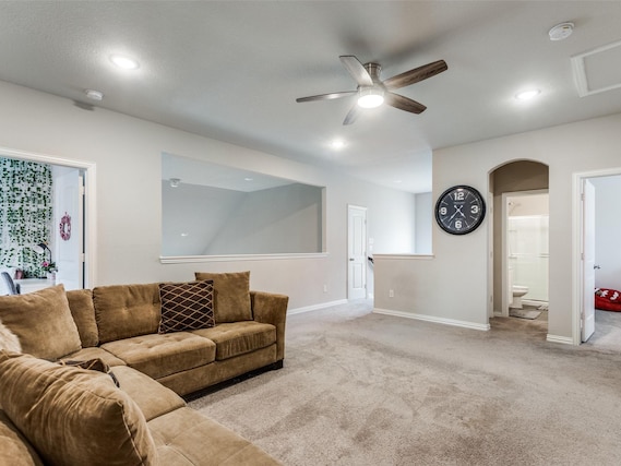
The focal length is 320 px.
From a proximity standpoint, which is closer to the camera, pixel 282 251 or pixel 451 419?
pixel 451 419

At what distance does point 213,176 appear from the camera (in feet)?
21.0

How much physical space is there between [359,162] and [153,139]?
3.21 metres

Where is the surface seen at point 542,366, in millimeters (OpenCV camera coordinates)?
(2238, 1279, 3026)

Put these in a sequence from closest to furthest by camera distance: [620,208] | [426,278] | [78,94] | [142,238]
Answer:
[78,94]
[142,238]
[426,278]
[620,208]

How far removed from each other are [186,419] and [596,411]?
106 inches

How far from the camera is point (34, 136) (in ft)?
10.0

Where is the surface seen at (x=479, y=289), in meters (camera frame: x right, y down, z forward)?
(2.35, 0.78, 4.39)

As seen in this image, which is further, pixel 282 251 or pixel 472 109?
pixel 282 251

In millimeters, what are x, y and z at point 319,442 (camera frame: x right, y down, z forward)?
(55, 1247, 1927)

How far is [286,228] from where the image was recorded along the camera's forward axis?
722 centimetres

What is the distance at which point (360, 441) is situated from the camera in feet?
6.33

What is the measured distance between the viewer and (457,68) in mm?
2577

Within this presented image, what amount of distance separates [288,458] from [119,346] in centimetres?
149

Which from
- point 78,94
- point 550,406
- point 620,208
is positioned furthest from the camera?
point 620,208

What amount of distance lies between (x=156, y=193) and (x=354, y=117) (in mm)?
2445

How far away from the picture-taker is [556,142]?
150 inches

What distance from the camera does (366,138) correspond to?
4.32m

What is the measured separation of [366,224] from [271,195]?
2333mm

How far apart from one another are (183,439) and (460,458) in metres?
1.47

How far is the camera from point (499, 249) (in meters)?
5.17

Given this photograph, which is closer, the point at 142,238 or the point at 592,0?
the point at 592,0

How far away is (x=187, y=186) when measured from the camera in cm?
720
